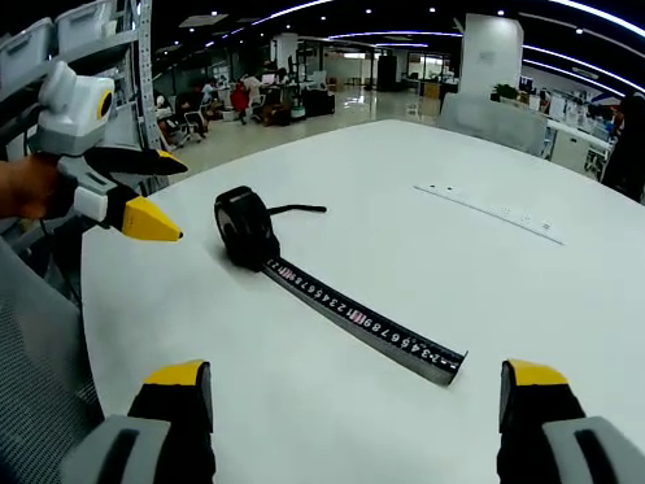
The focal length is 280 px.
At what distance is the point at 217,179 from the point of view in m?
0.586

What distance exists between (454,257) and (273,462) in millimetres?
308

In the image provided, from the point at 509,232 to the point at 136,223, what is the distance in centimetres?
47.5

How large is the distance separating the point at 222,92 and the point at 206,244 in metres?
5.879

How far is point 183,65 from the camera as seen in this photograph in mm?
4664

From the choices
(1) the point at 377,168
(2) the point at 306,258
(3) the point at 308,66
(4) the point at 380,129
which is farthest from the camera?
(3) the point at 308,66

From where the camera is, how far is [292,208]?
446mm

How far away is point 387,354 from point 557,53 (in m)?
6.688

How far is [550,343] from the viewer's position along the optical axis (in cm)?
19.7

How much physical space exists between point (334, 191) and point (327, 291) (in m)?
0.265

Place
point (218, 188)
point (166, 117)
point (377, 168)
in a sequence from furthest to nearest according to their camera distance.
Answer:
point (166, 117) → point (377, 168) → point (218, 188)

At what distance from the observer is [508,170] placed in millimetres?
600

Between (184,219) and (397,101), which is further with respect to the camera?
(397,101)

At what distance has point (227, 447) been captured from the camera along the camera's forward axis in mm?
158

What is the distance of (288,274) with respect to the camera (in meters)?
0.306

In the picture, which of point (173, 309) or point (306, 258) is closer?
point (173, 309)

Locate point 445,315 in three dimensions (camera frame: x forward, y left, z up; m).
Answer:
(0.251, -0.123, -0.076)

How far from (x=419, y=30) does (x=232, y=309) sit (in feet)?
21.401

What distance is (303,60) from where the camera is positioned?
5.138m

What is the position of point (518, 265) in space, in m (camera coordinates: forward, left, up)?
(0.301, -0.261, -0.033)

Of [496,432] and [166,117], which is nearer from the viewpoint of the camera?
[496,432]

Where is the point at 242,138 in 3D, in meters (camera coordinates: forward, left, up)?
(3.955, 1.288, 1.596)

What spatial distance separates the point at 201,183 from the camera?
22.79 inches
